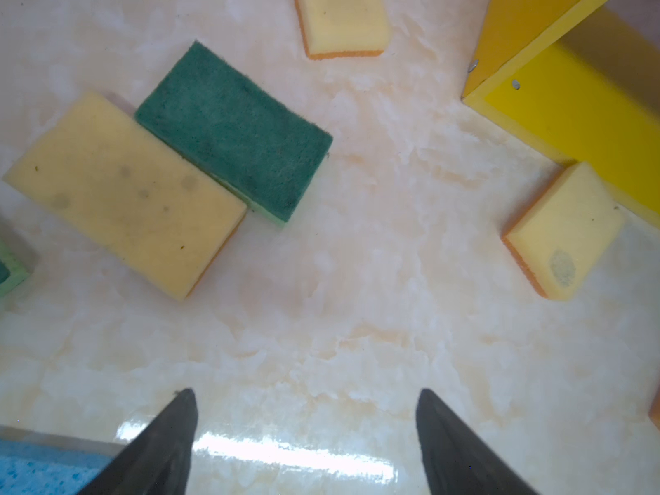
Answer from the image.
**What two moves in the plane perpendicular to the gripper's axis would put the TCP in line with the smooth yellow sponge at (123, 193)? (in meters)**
0.11 meters to the left, 0.04 meters up

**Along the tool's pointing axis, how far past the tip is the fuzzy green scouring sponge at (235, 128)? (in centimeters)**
About 14 centimeters

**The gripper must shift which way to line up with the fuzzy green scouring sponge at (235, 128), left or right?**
Left

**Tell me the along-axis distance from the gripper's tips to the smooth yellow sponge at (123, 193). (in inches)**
About 4 inches

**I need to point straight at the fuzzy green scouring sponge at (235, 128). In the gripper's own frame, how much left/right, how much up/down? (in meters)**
0.04 meters to the left, 0.07 meters up

